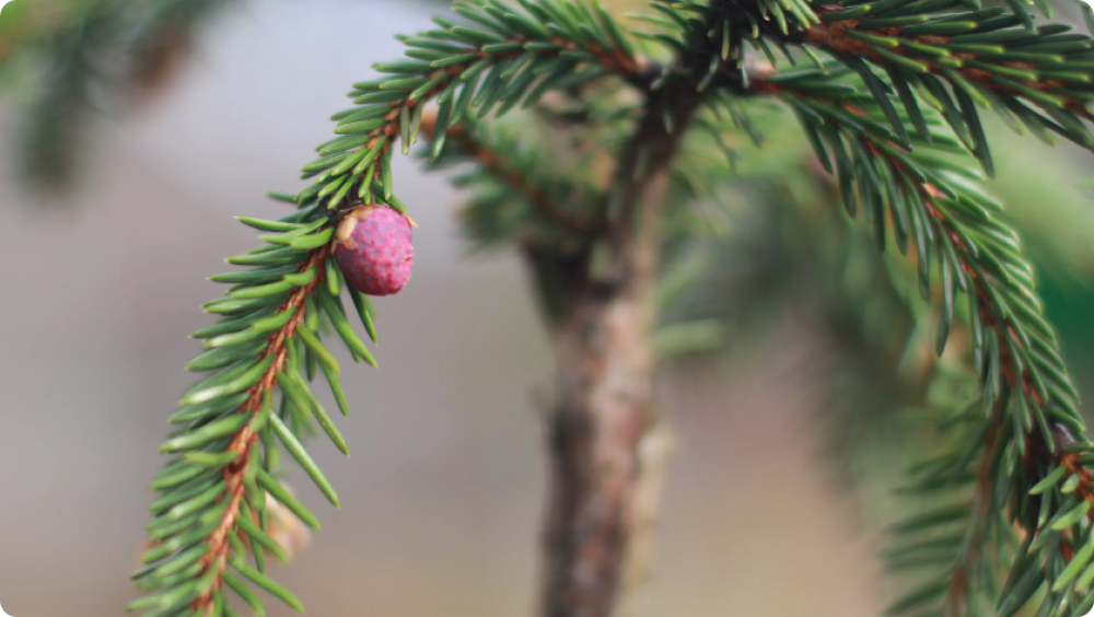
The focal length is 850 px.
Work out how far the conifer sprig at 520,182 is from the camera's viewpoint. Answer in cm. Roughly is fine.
around 18 cm
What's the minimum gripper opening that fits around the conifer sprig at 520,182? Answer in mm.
around 23 mm
